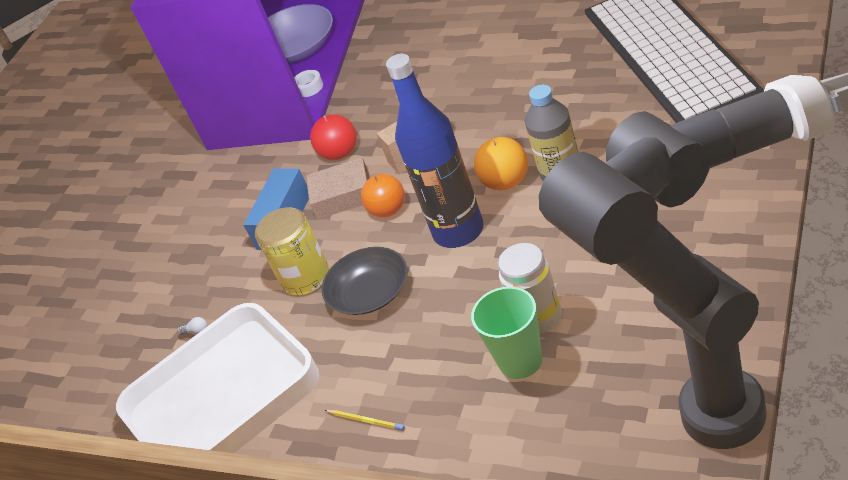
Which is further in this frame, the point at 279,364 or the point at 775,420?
the point at 279,364

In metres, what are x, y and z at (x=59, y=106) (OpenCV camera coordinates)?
(-0.684, -0.251, 2.180)

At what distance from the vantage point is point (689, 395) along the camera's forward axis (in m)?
1.305

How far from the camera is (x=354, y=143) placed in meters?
1.815

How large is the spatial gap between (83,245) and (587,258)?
827 millimetres

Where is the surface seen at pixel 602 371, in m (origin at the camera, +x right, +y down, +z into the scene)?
(0.216, 0.159, 1.406)

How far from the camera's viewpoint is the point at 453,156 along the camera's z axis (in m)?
1.530

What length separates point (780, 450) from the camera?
7.682 feet

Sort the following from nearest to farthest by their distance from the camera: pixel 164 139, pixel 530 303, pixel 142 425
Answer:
pixel 530 303 → pixel 142 425 → pixel 164 139

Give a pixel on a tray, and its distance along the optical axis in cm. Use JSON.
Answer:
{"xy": [221, 384], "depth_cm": 156.0}

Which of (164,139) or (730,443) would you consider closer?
(730,443)

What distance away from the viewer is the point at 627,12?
1870 millimetres

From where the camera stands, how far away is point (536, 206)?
1.638 metres

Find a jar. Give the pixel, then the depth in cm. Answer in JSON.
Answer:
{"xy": [533, 280], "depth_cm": 140.7}

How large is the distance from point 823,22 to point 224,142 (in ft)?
3.166

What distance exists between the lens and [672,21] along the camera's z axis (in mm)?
1821

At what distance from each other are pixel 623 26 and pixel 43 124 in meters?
1.074

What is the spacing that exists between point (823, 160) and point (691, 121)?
1.848 meters

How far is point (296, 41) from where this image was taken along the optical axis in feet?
6.825
